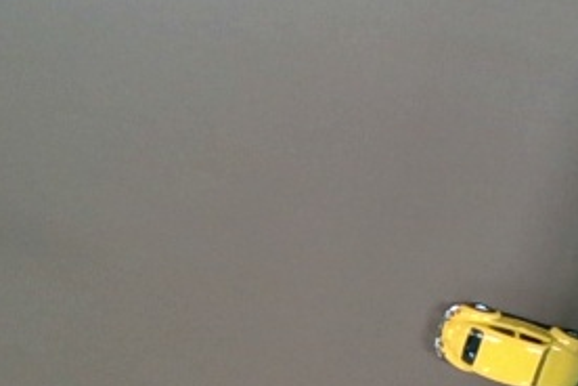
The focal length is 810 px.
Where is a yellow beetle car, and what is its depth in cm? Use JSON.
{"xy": [514, 355], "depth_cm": 55.5}
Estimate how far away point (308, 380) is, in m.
0.60
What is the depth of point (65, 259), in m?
0.58
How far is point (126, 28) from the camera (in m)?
0.54
